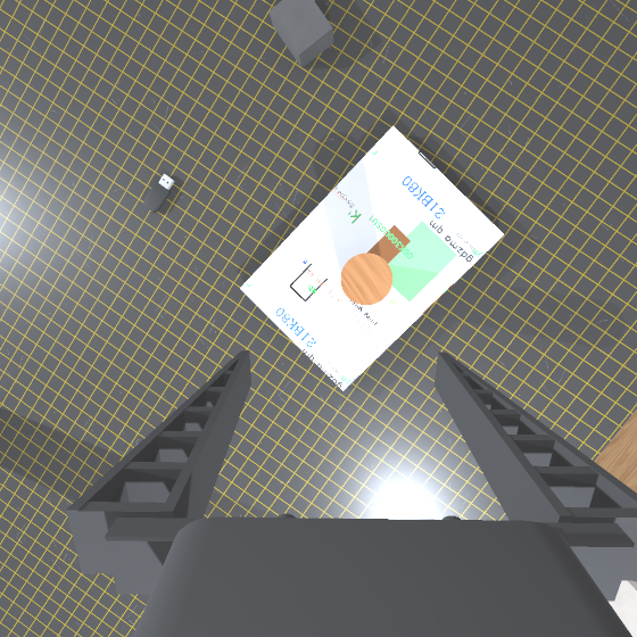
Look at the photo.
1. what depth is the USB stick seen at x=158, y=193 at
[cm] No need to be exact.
41
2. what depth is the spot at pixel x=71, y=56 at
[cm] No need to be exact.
41
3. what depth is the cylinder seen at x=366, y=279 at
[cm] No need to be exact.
31
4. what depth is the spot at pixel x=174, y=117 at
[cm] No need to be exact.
40
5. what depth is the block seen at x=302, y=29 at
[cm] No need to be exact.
37
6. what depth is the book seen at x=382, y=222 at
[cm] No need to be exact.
38
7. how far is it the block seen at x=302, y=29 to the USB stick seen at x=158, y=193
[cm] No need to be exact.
22
